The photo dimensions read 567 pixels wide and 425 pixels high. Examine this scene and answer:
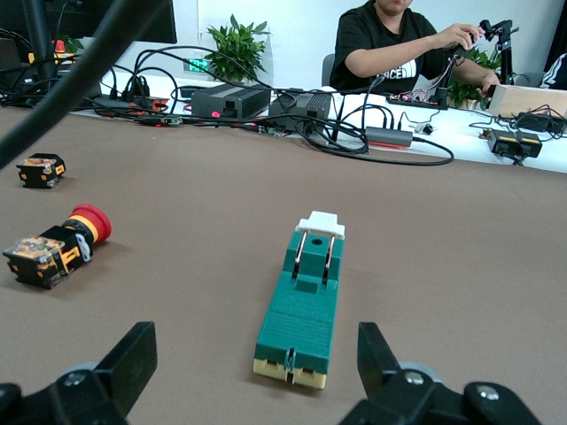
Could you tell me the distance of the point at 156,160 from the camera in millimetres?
520

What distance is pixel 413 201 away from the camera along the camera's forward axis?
45.6 centimetres

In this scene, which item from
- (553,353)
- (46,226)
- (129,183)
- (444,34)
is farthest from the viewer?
(444,34)

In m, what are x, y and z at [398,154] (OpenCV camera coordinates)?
(0.208, -0.115, 0.635)

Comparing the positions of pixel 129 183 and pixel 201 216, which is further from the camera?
pixel 129 183

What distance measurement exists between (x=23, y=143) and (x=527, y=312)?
344mm

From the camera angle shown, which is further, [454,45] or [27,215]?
[454,45]

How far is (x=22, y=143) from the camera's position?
0.385 feet

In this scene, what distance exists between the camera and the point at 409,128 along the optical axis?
875 mm

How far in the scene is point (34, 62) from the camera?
2.509ft

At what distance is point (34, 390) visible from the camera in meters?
0.191

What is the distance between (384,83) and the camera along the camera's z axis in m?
1.447

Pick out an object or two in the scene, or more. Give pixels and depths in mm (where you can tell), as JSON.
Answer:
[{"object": "potted plant", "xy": [235, 45]}, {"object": "seated person", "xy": [404, 49], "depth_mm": 1224}]

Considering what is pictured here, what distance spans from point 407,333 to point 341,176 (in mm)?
305

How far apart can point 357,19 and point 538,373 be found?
4.531 ft

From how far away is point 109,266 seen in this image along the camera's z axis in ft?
0.951

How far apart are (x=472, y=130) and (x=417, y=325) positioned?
2.758ft

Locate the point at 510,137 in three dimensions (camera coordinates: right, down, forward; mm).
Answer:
(490, -172, 742)
